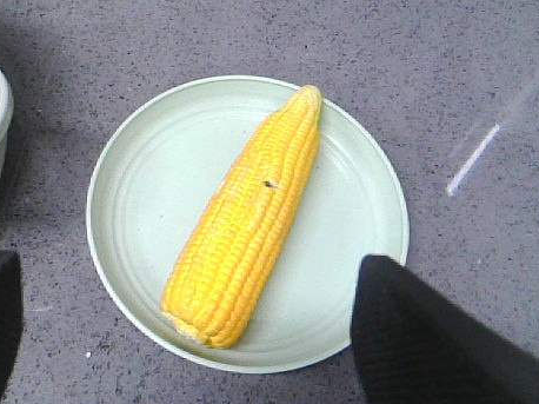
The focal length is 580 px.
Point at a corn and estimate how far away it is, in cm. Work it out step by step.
Location: (228, 257)
Endpoints: (214, 194), (288, 229)
Apparent size = sqrt((288 - 214)**2 + (229 - 194)**2) = 82 px
Physical size ~ 4.7 cm
Distance = focal length * physical size / apparent size = 580 * 4.7 / 82 = 33.2 cm
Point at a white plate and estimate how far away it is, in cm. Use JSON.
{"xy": [165, 161], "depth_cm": 39.4}
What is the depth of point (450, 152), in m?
0.41
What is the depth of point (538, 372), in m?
0.08
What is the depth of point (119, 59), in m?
0.45
